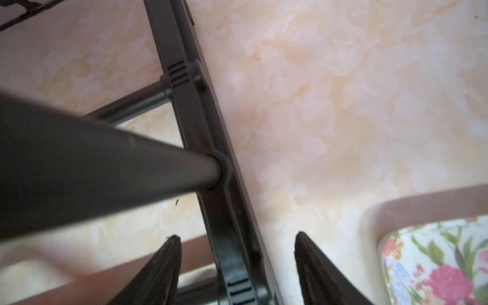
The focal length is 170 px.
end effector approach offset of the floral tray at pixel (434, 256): 0.019m
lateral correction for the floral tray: right by 0.147m
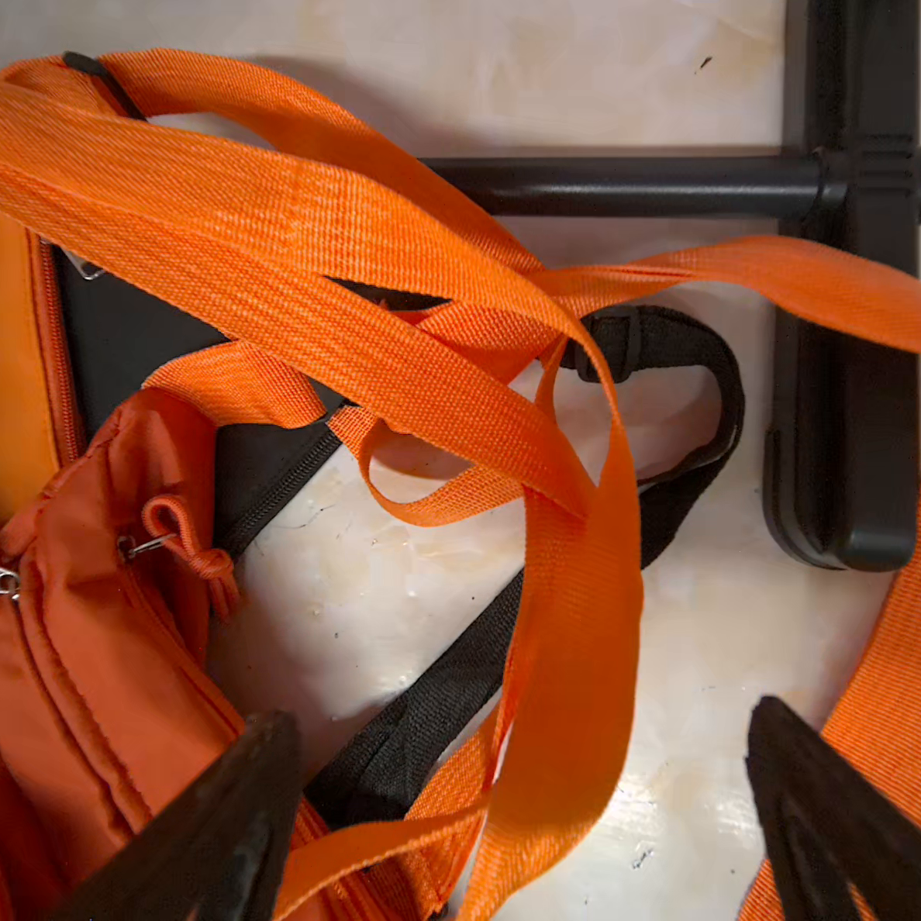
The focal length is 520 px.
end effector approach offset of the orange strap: 0.089m
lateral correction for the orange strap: left by 0.083m
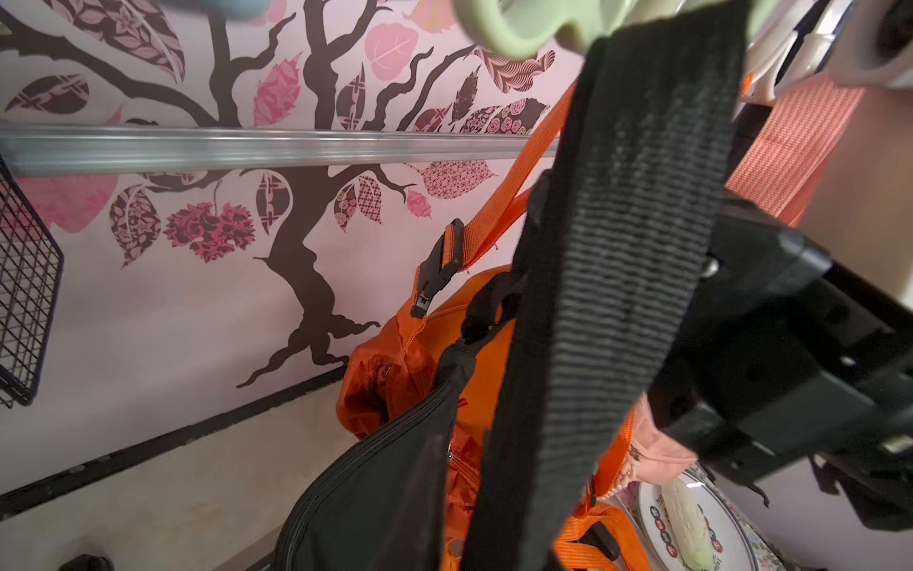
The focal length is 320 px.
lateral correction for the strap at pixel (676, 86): right by 0.034m
